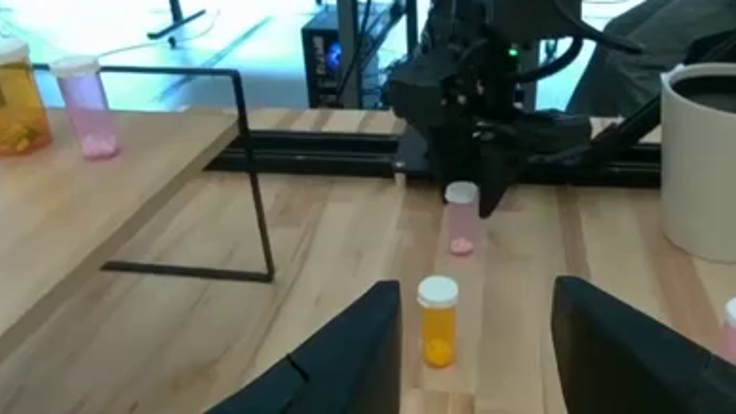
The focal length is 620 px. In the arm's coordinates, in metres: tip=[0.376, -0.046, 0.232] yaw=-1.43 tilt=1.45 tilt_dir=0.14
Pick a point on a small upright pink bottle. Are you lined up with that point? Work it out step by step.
Small upright pink bottle: pixel (463, 217)
Where the gripper would land, going straight down: below the image
Error right in the image ≈ 0.028 m
Error up in the image ≈ 0.376 m
Image right, in the arm's axes = (cos(yaw), sin(yaw)) = (cos(-1.43), sin(-1.43)) = (0.140, -0.990)
Image up, in the arm's axes = (-sin(yaw), cos(yaw)) = (0.990, 0.140)
Move = error right × image right + error up × image up = 0.028 × (0.140, -0.990) + 0.376 × (0.990, 0.140) = (0.376, 0.025) m
Goal = tip + move = (0.376, -0.046) + (0.376, 0.025) = (0.752, -0.021) m
Length of the move = √(0.376² + 0.025²) = 0.377 m
Lined up (within 0.02 m)? 0.377 ≥ 0.02, so no
